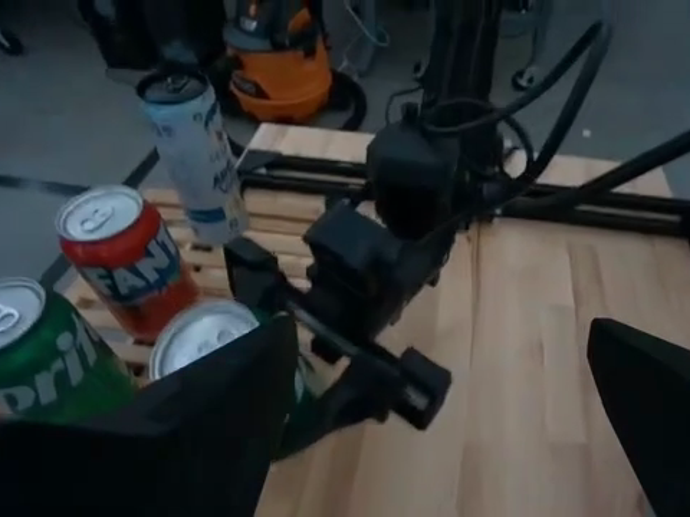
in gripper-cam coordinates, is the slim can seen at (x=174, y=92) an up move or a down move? up
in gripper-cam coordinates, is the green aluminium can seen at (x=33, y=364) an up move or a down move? down
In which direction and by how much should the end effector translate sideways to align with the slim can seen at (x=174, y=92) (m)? 0.198 to the left
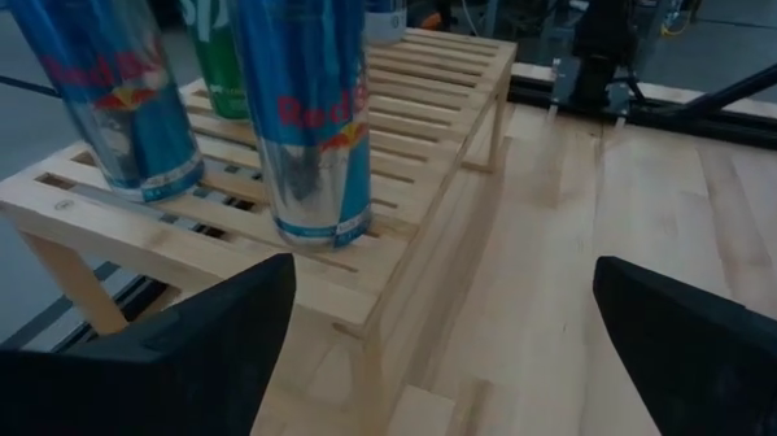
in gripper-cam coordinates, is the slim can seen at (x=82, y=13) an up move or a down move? up
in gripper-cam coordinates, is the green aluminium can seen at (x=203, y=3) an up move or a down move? up
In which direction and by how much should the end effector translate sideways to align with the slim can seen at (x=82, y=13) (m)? 0.153 to the left
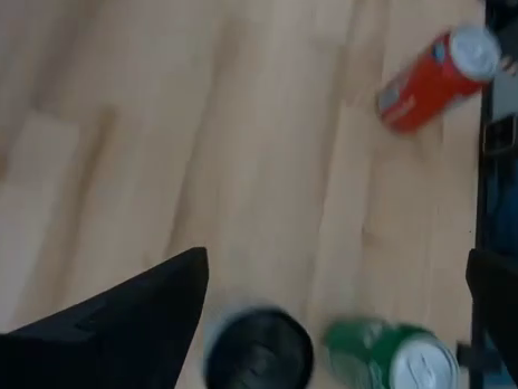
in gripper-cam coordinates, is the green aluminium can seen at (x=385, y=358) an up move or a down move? down
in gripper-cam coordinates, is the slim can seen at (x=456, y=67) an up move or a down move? up
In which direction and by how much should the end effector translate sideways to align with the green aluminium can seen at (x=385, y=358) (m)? 0.039 to the right
